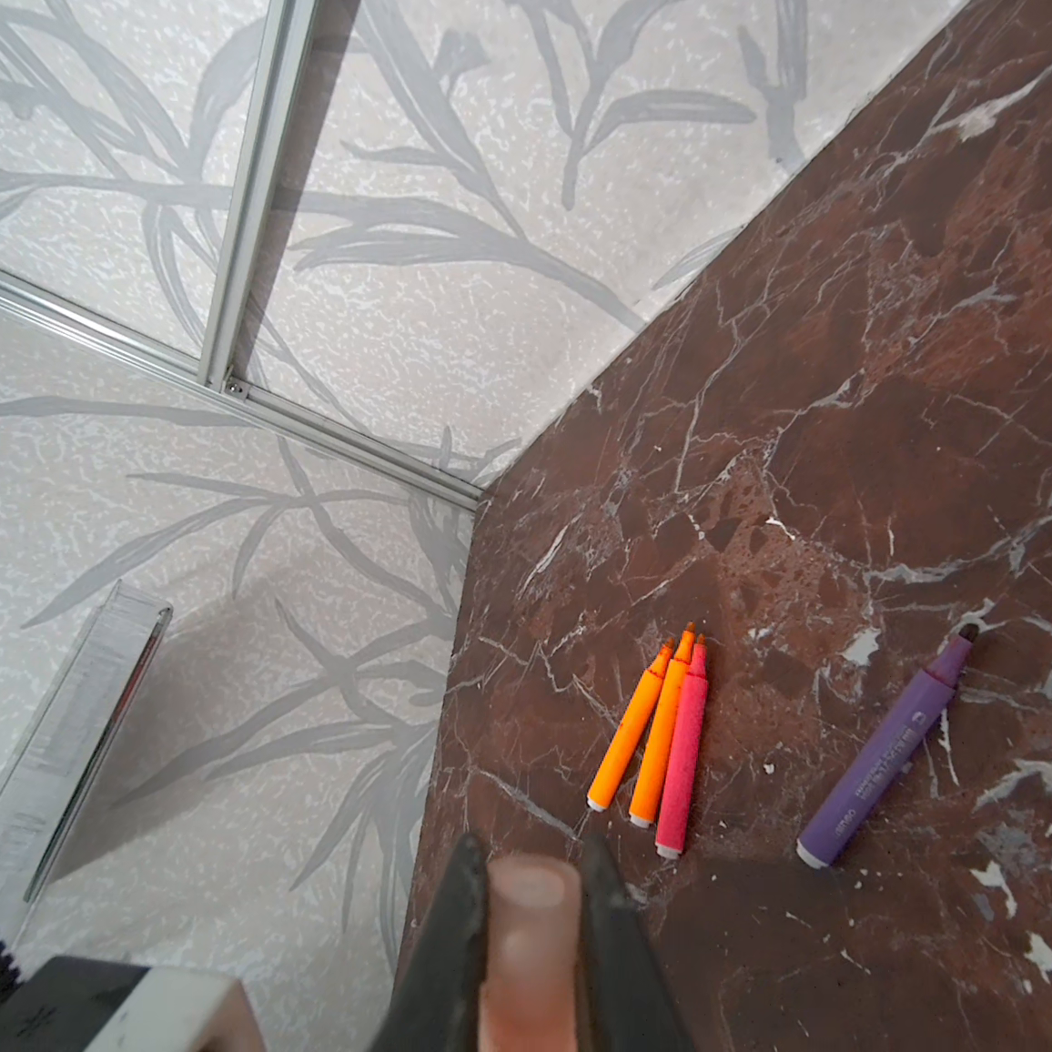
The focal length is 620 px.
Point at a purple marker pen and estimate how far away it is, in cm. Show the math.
Location: (881, 753)
Endpoints: (808, 865), (976, 627)
Span in the image = sqrt((976 - 808)**2 + (865 - 627)**2) = 291 px
Real span ~ 12.3 cm
Distance = focal length * real span / span in the image = 620 * 12.3 / 291 = 26.2 cm
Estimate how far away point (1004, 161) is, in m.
0.33
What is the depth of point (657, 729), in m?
0.39
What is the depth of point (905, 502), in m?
0.31
